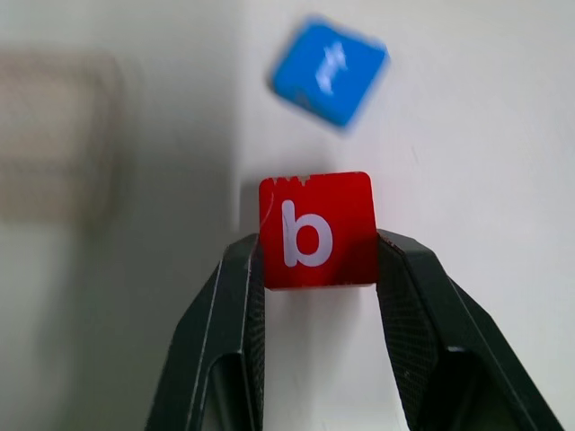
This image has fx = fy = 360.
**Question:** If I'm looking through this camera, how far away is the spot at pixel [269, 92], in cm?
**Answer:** approximately 13.1 cm

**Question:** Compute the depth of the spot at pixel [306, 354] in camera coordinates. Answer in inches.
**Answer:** approximately 4.3 in

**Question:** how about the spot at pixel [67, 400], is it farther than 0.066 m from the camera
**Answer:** yes

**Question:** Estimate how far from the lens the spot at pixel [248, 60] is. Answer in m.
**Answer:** approximately 0.133 m

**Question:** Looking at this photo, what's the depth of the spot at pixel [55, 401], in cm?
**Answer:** approximately 10.6 cm

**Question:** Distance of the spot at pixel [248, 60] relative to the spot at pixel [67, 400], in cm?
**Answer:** approximately 12.9 cm

